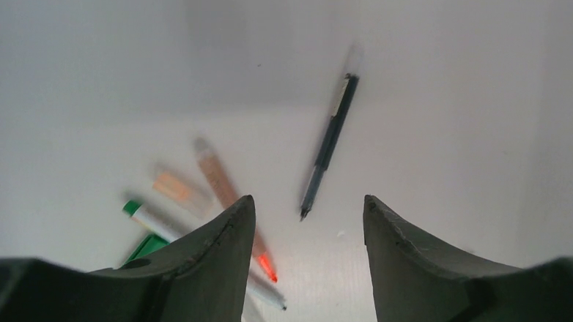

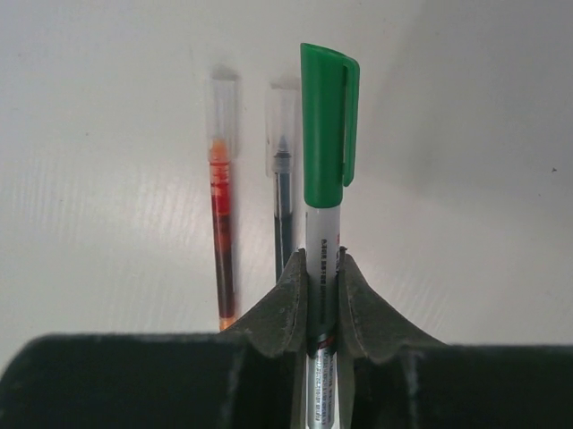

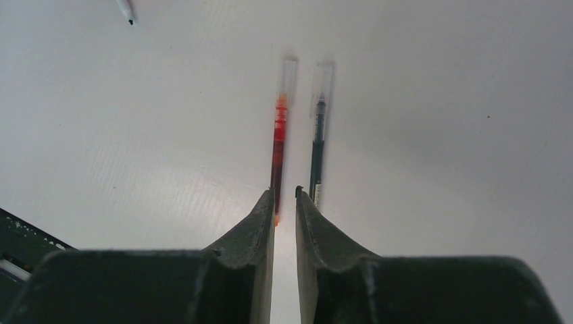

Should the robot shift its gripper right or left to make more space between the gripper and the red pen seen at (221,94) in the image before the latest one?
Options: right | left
right
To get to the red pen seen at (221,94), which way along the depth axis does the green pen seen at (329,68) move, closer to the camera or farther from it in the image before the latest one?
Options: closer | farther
farther
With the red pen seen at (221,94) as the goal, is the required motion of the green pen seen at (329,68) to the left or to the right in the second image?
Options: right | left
left
